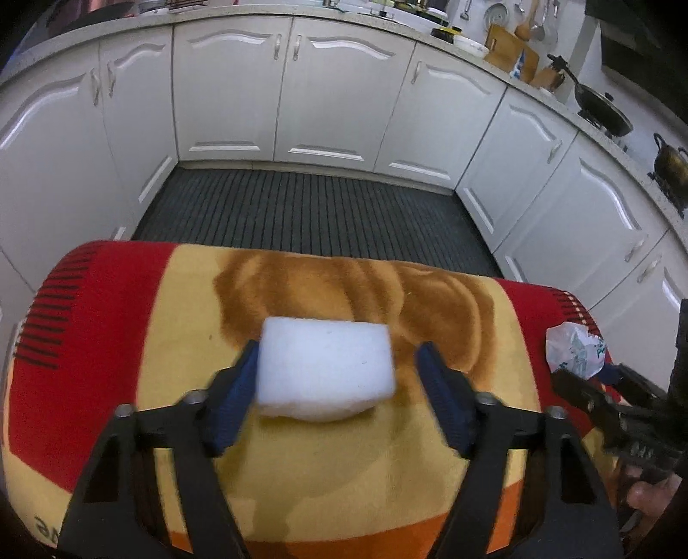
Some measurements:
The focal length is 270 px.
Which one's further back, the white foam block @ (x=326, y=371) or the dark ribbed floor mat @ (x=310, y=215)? dark ribbed floor mat
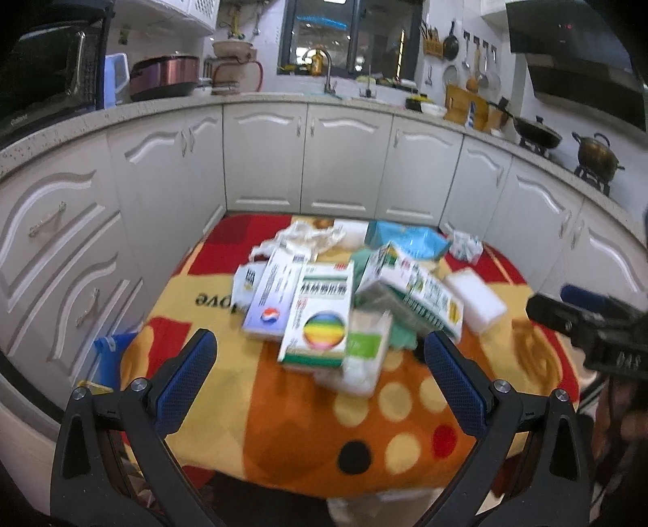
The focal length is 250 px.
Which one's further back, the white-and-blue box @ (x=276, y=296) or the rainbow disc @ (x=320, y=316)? white-and-blue box
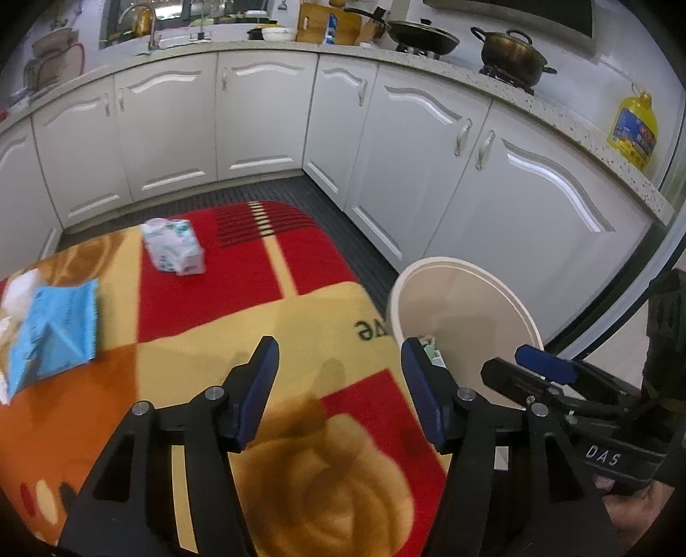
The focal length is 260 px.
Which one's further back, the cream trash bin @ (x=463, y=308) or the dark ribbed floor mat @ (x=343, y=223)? dark ribbed floor mat
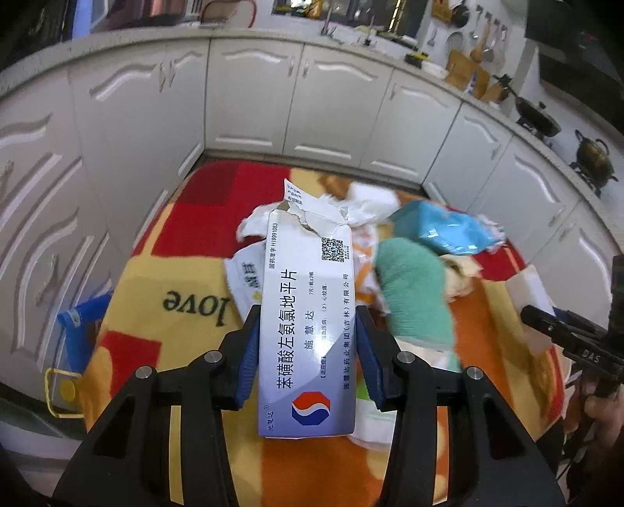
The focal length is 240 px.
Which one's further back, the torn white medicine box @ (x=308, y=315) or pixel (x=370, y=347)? torn white medicine box @ (x=308, y=315)
